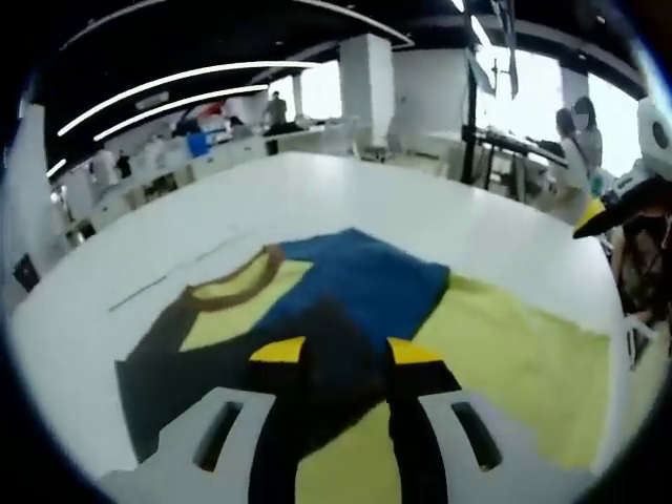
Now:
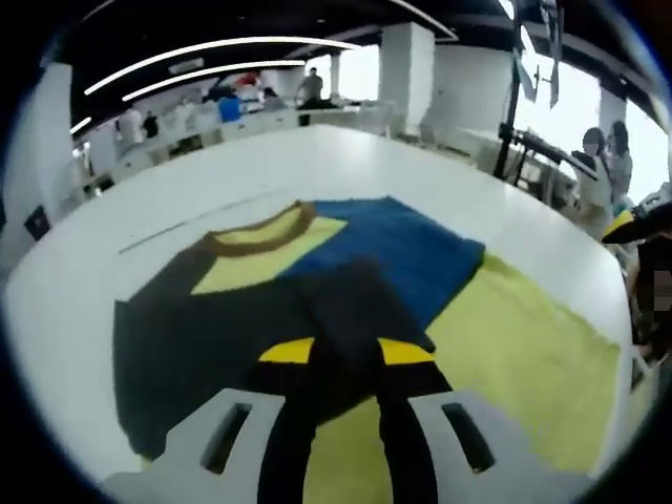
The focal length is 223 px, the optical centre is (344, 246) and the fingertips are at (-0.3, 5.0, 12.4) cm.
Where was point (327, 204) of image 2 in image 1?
[293, 244]
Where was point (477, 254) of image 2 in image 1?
[442, 277]
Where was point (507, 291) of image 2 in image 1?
[475, 307]
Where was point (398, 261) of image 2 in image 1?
[363, 297]
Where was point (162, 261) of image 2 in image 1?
[150, 320]
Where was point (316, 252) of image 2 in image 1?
[285, 299]
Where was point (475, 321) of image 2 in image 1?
[442, 345]
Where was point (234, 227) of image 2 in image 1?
[209, 280]
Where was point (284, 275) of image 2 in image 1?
[258, 325]
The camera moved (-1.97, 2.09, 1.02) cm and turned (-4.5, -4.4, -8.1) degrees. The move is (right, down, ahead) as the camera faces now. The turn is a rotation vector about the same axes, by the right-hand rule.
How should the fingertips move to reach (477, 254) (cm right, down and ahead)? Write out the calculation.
Same point in image 1: (442, 277)
Lens distortion: too large to triangulate
Depth by eye ≈ 18.5 cm
Right of the camera ≈ 12.6 cm
Down from the camera ≈ 0.8 cm
From the fingertips = (right, down, depth) − fingertips = (12.6, 0.8, 18.5) − (-0.3, 5.0, 12.4) = (12.9, -4.2, 6.1) cm
Is that point where the fingertips would close? no
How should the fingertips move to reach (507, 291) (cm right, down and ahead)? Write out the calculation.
Same point in image 1: (475, 307)
Lens distortion: too large to triangulate
Depth by eye ≈ 16.3 cm
Right of the camera ≈ 15.2 cm
Down from the camera ≈ 4.2 cm
From the fingertips = (right, down, depth) − fingertips = (15.2, 4.2, 16.3) − (-0.3, 5.0, 12.4) = (15.5, -0.8, 3.9) cm
Is that point where the fingertips would close? no
